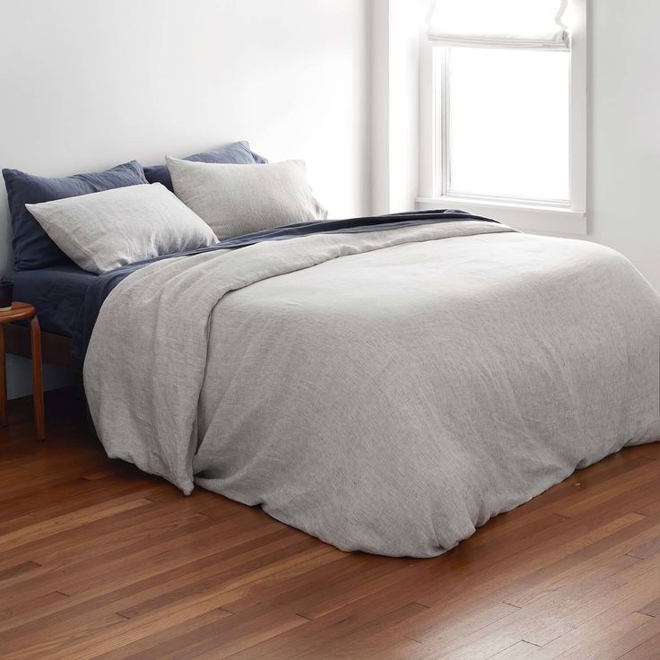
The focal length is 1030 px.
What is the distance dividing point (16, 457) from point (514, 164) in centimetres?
315

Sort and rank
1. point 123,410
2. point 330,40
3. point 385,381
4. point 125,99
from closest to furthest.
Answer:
point 385,381
point 123,410
point 125,99
point 330,40

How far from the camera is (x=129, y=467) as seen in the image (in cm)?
352

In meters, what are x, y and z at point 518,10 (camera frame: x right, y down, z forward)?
(0.96, -1.62, 5.24)

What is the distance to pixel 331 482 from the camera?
9.23 ft

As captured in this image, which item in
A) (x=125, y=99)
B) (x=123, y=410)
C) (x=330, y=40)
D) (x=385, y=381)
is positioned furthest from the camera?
(x=330, y=40)

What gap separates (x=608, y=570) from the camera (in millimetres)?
2615

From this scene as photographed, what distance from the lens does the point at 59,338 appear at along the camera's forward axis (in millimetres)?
3842

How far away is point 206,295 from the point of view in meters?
3.22

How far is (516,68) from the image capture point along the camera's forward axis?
214 inches

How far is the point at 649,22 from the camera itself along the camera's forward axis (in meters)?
4.77

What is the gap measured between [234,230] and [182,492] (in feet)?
4.93

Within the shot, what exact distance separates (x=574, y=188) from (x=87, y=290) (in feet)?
8.69

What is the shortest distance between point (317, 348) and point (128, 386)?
843 mm

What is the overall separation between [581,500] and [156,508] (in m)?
1.28

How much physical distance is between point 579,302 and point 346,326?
924 millimetres

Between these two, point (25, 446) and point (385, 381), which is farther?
point (25, 446)

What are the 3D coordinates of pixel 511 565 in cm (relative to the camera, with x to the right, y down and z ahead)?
(47, 61, 266)

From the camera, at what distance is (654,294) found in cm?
368

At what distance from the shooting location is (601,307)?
11.3 feet

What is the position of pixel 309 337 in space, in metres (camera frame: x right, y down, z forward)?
(-0.06, 0.02, 2.92)

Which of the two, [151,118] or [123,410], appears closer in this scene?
[123,410]

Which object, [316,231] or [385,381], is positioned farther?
[316,231]
